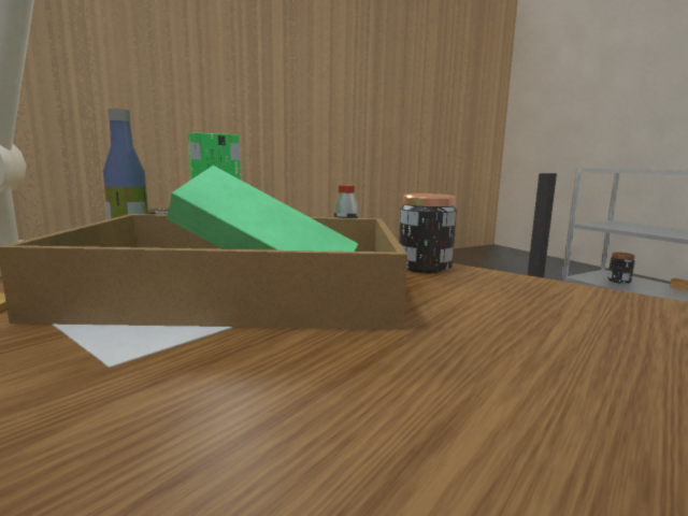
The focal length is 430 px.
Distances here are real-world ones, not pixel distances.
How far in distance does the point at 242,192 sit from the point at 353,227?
0.20 m

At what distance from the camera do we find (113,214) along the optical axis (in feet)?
2.20

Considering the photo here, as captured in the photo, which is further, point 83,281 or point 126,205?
point 126,205

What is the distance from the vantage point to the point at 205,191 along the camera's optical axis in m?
0.48

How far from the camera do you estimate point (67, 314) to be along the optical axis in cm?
41.4

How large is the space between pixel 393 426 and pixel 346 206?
52.5 centimetres

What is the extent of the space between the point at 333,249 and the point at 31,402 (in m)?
0.30

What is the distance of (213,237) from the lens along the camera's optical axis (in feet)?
1.55

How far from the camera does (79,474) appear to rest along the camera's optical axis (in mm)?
222

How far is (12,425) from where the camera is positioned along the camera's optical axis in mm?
261

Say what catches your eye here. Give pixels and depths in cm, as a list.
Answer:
- bottle (124, 170): 66.0 cm
- jar (428, 231): 62.0 cm
- box (247, 217): 47.6 cm

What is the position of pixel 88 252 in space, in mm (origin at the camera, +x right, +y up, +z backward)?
(-237, 5, -401)

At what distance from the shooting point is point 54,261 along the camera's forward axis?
0.40 meters

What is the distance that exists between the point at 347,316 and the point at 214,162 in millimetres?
371

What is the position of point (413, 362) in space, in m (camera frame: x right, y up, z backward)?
(0.057, -0.086, -0.354)

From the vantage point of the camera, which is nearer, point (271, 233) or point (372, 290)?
point (372, 290)

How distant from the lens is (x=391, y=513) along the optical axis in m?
0.20

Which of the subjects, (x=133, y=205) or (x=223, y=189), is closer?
(x=223, y=189)
